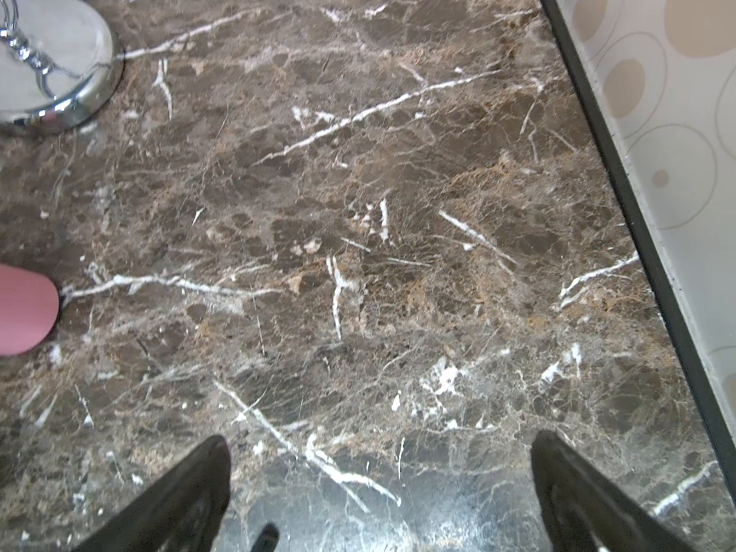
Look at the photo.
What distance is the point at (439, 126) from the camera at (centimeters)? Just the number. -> 31.4
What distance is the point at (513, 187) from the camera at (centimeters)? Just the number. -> 29.8
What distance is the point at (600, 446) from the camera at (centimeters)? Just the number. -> 24.6
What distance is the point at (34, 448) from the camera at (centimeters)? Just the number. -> 24.7
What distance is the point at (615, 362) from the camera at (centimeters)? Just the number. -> 26.1
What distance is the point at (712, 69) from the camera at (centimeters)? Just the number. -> 26.3
